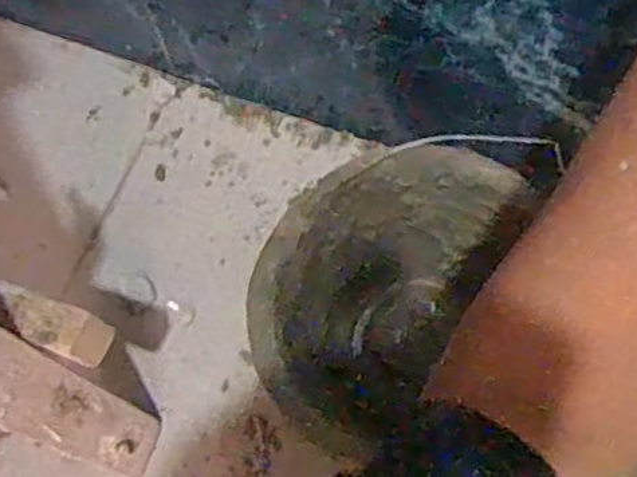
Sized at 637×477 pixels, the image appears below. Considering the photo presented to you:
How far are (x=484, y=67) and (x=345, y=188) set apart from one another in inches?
5.66

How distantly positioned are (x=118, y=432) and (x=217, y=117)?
34.5 centimetres

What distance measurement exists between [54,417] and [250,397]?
221 millimetres

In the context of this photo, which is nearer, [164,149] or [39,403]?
[39,403]

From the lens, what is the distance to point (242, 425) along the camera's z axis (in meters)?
0.762

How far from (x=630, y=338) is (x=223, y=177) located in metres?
0.606

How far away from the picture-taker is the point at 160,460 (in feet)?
2.474

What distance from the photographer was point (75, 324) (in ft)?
1.791

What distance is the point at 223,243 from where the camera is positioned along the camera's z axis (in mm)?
826

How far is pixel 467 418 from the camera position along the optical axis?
0.297 metres

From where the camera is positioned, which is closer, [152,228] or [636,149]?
[636,149]

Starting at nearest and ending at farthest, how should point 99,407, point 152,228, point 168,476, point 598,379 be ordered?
point 598,379 → point 99,407 → point 168,476 → point 152,228

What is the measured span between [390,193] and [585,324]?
15.74 inches

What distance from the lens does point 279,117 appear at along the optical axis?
869 millimetres

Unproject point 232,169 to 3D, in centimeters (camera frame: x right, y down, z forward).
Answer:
(-8.9, -7.1, 85.7)

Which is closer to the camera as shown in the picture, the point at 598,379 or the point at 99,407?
the point at 598,379

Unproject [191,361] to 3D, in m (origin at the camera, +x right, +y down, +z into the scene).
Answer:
(-0.120, 0.116, 0.782)

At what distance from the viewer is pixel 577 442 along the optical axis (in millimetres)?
292

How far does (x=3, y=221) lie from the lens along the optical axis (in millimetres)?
812

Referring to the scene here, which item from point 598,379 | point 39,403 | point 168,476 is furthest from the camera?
point 168,476

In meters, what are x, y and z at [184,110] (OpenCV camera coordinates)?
(-0.142, -0.135, 0.875)

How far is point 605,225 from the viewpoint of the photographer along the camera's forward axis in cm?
29.6

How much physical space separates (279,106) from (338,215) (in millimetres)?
240
